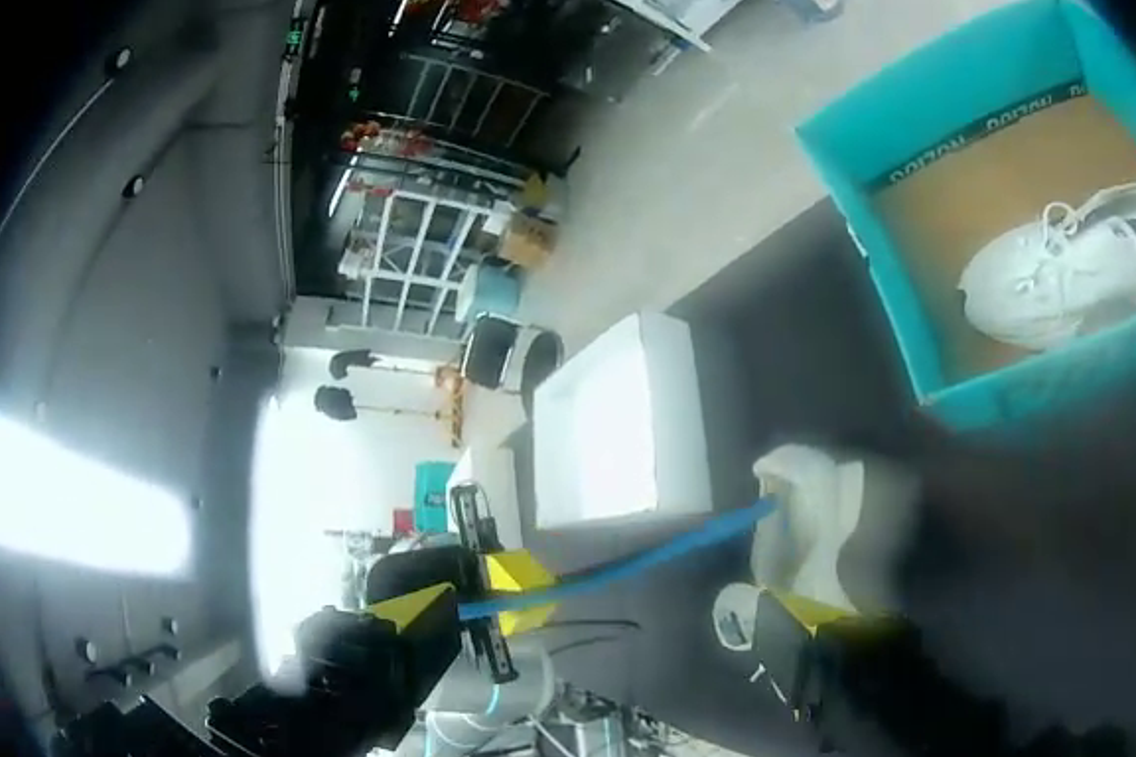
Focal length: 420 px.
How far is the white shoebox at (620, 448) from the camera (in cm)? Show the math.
True size ≈ 29.9 cm
Edge pixels: (612, 327), (625, 524)
Apparent size = √((625 − 612)² + (524 − 327)²) = 197 px
Distance from the camera = focal length × true size ÷ apparent size = 420 × 29.9 ÷ 197 = 63.7 cm
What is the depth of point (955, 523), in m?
0.286
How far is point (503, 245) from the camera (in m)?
2.949
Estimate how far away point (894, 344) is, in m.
0.353
